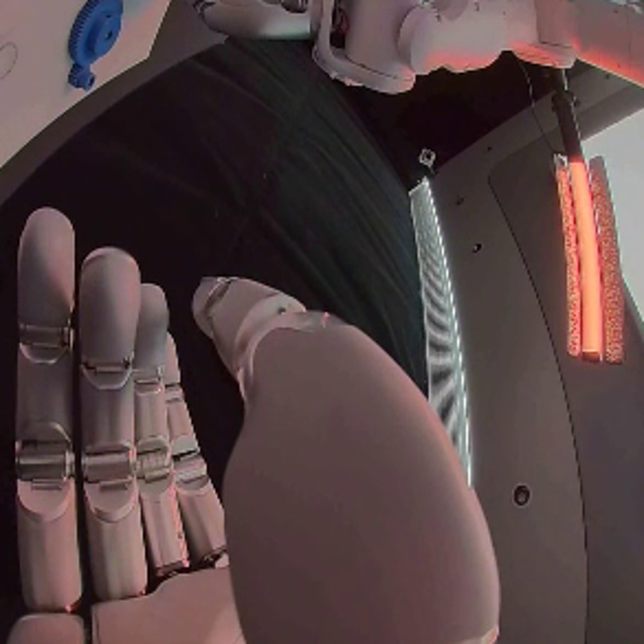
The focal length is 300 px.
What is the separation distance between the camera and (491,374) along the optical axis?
1.48m

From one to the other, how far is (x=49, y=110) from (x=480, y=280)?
6.759ft

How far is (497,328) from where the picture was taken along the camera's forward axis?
1.58 metres

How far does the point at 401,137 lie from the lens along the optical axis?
2.74 m

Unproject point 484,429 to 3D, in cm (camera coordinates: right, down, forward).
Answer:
(83.0, 38.4, 136.6)

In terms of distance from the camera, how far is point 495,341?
1.55m

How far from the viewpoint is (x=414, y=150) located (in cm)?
277.0

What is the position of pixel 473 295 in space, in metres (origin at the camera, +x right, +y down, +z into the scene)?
(0.956, -0.158, 1.808)

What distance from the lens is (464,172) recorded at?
7.842 feet

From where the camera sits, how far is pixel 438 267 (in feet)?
6.89

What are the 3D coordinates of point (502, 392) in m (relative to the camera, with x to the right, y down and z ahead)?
(0.926, 0.239, 1.389)

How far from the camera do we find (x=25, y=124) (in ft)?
0.51

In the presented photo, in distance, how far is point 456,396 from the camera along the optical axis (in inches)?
59.55
